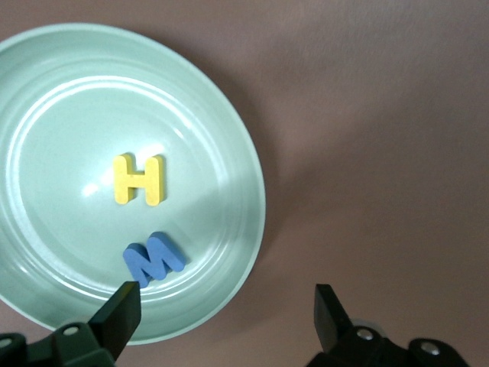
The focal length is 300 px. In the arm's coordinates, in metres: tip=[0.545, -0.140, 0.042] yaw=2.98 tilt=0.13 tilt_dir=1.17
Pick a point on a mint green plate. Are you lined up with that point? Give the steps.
Mint green plate: pixel (92, 93)
Spot straight below the gripper: (232, 270)
Error right in the image ~ -0.084 m
Error up in the image ~ 0.115 m
Image right, in the arm's axes = (cos(yaw), sin(yaw)) = (cos(2.98), sin(2.98)) = (-0.987, 0.161)
Image up, in the arm's axes = (-sin(yaw), cos(yaw)) = (-0.161, -0.987)
Move = error right * image right + error up * image up = -0.084 * (-0.987, 0.161) + 0.115 * (-0.161, -0.987) = (0.064, -0.127) m
New position = tip + move = (0.545, -0.140) + (0.064, -0.127) = (0.609, -0.267) m
Length of the move = sqrt(0.064**2 + (-0.127)**2) = 0.142 m
Lined up (within 0.02 m)? 0.142 >= 0.02, so no
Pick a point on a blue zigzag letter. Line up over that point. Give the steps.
Blue zigzag letter: pixel (150, 261)
Spot straight below the gripper: (232, 270)
Error right in the image ~ -0.059 m
Error up in the image ~ 0.001 m
Image right, in the arm's axes = (cos(yaw), sin(yaw)) = (cos(2.98), sin(2.98)) = (-0.987, 0.161)
Image up, in the arm's axes = (-sin(yaw), cos(yaw)) = (-0.161, -0.987)
Move = error right * image right + error up * image up = -0.059 * (-0.987, 0.161) + 0.001 * (-0.161, -0.987) = (0.058, -0.010) m
New position = tip + move = (0.545, -0.140) + (0.058, -0.010) = (0.603, -0.150) m
Length of the move = sqrt(0.058**2 + (-0.010)**2) = 0.059 m
Lined up already (within 0.02 m)? 0.059 >= 0.02, so no
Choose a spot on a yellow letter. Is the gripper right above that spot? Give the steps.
Yellow letter: pixel (126, 179)
Spot straight below the gripper: (232, 270)
Error right in the image ~ -0.067 m
Error up in the image ~ 0.061 m
Image right, in the arm's axes = (cos(yaw), sin(yaw)) = (cos(2.98), sin(2.98)) = (-0.987, 0.161)
Image up, in the arm's axes = (-sin(yaw), cos(yaw)) = (-0.161, -0.987)
Move = error right * image right + error up * image up = -0.067 * (-0.987, 0.161) + 0.061 * (-0.161, -0.987) = (0.056, -0.071) m
New position = tip + move = (0.545, -0.140) + (0.056, -0.071) = (0.601, -0.211) m
Length of the move = sqrt(0.056**2 + (-0.071)**2) = 0.090 m
Lined up (within 0.02 m)? 0.090 >= 0.02, so no
